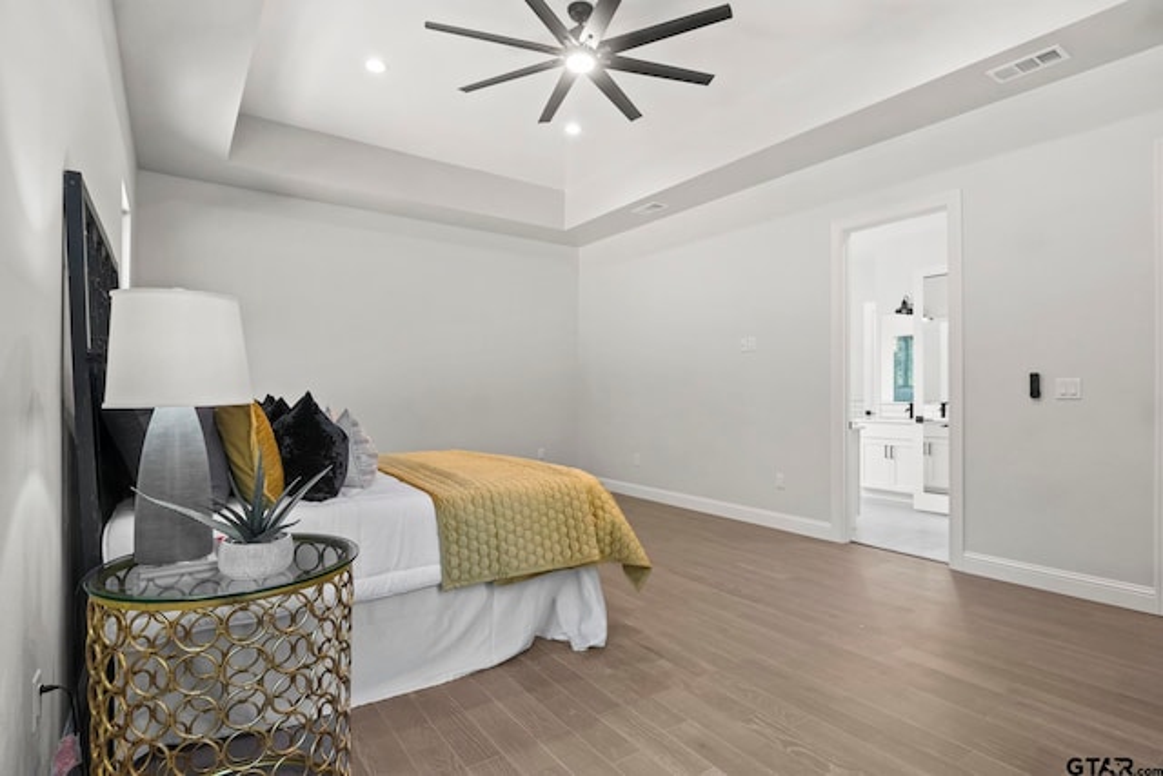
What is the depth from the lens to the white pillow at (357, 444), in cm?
252.7
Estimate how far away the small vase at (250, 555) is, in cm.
149.0
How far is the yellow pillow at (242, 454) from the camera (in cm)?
209.2
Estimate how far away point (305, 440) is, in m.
2.225
